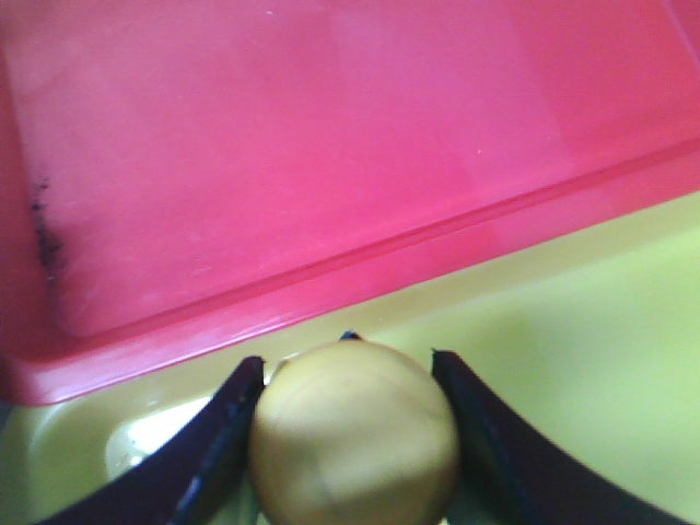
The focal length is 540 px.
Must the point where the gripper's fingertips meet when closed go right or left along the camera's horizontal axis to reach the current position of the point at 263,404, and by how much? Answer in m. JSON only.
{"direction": "left", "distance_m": 0.017}

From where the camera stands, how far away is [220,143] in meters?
0.240

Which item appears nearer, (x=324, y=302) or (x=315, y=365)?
(x=315, y=365)

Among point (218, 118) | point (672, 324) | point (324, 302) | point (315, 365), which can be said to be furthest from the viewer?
point (218, 118)

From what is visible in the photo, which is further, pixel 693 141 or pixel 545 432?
pixel 693 141

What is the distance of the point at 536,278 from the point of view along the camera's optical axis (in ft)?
0.728

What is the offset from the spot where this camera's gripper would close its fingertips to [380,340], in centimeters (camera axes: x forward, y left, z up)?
(10.2, -1.1, -0.5)

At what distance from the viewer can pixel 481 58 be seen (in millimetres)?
250

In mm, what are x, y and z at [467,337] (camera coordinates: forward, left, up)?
(217, -49, -35)

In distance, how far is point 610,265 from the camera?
0.732 feet

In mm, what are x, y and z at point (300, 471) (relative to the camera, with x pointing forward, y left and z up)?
(83, 7, -34)

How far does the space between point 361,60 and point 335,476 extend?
0.681 feet

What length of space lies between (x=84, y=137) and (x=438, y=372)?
205 millimetres

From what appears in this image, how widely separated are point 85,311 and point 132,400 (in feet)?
0.155

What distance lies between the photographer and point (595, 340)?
8.52 inches

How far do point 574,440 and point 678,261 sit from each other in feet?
0.278

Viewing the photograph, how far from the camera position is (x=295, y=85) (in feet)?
0.809

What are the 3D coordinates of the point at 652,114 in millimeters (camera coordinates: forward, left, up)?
(241, -136, 60)

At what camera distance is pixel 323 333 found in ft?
0.655

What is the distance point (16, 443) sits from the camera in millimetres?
179

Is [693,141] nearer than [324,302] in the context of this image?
No

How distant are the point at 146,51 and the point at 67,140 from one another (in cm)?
5.4

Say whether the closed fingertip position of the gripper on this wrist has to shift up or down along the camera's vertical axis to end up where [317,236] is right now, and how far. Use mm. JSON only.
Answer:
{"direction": "up", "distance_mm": 37}

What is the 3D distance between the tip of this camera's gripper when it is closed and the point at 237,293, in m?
0.106

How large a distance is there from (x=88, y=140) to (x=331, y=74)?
0.370 ft

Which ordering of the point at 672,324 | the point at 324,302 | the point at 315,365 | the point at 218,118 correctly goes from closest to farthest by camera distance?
the point at 315,365
the point at 324,302
the point at 672,324
the point at 218,118

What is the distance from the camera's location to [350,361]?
9.2cm
